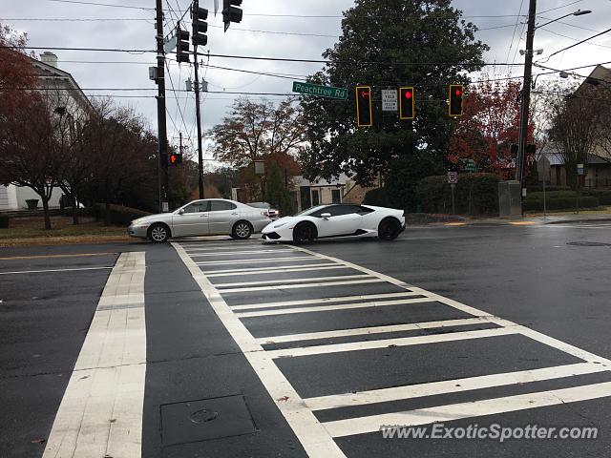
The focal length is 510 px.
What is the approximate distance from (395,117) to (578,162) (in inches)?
743

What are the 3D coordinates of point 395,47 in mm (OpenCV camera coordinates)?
(5982, -12060, 33969)

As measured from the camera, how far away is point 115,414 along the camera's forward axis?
12.5 ft

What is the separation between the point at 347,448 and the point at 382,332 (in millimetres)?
2653

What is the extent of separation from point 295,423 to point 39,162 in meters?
20.3

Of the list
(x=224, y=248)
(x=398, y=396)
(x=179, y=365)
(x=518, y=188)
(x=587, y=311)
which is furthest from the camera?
(x=518, y=188)

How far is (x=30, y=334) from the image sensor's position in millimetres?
6117

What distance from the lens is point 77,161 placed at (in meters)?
22.2

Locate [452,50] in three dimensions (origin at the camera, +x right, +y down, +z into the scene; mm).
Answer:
(9476, -11575, 33125)

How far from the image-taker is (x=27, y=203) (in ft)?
135

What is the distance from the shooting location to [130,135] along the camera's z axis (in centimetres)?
2694

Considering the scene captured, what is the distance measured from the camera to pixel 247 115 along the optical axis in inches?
2115

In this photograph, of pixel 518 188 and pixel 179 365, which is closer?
pixel 179 365

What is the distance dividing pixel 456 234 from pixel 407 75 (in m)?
18.4

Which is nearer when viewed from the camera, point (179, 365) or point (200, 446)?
point (200, 446)

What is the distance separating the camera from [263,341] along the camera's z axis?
5.60 metres

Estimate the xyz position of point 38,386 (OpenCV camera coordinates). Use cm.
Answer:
(-232, 137, 445)

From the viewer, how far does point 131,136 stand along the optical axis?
27.0 m

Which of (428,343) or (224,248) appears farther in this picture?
(224,248)

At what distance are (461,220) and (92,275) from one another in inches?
832

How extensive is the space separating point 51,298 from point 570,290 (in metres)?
8.15

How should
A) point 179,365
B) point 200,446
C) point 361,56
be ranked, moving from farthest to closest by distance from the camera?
point 361,56
point 179,365
point 200,446

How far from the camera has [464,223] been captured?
994 inches
